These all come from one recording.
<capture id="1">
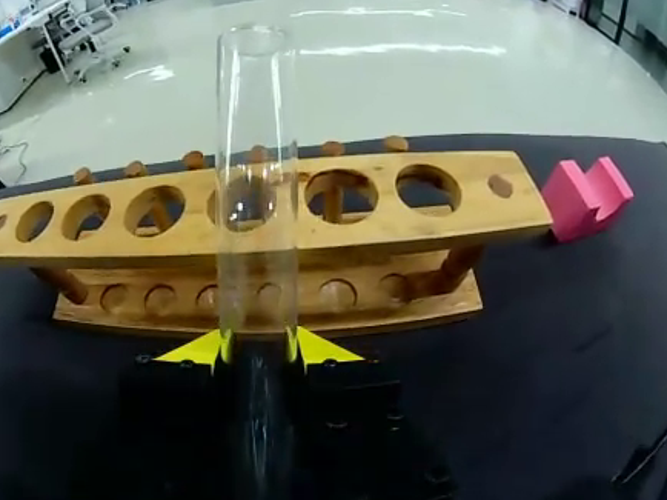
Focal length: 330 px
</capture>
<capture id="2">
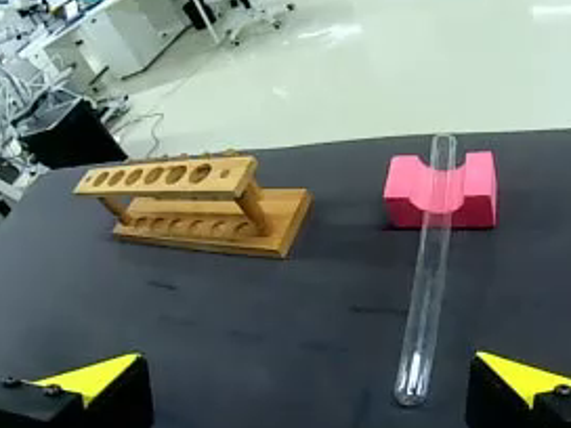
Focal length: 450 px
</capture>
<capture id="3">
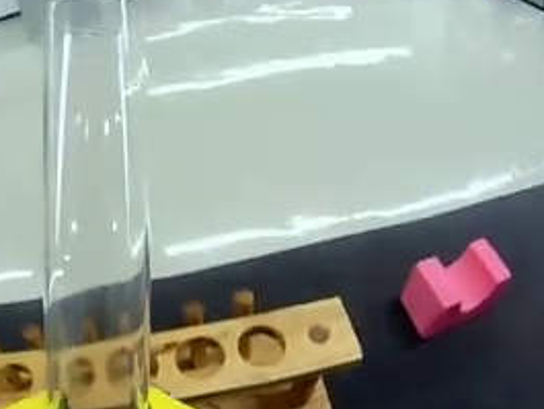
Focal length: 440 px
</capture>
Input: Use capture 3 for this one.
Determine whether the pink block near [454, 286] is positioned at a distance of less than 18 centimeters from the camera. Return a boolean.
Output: false
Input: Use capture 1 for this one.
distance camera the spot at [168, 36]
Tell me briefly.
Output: Estimated at 219.9 centimeters.
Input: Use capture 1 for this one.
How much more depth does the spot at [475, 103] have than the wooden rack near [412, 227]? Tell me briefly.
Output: Roughly 156.3 centimeters.
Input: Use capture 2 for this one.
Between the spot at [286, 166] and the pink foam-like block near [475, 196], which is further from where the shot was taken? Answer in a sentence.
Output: The spot at [286, 166] is the more distant one.
